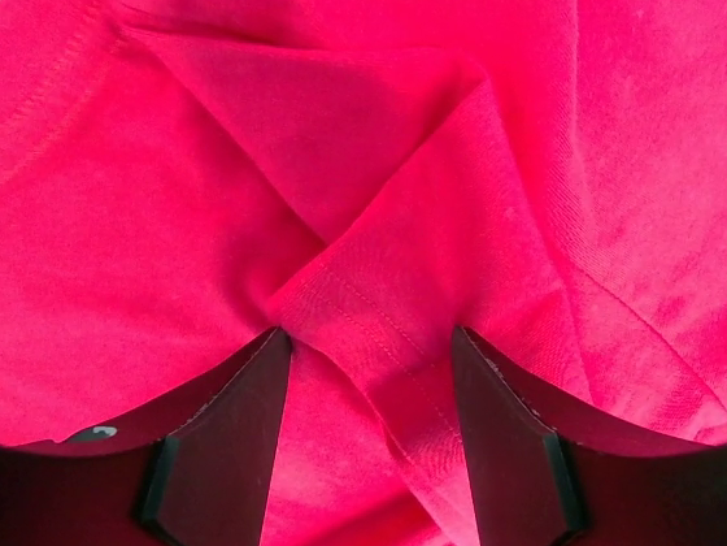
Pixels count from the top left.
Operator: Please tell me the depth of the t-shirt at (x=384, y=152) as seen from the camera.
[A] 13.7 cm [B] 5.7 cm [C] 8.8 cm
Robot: A
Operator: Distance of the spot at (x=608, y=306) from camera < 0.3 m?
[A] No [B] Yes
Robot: B
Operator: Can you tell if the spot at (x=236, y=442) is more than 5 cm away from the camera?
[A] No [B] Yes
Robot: B
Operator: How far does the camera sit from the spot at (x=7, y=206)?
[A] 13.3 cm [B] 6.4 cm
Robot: A
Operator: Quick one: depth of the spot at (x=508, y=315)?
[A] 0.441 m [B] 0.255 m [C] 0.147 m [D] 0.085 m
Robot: C
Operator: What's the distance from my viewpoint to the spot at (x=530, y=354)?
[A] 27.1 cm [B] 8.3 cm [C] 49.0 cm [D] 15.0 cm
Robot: D
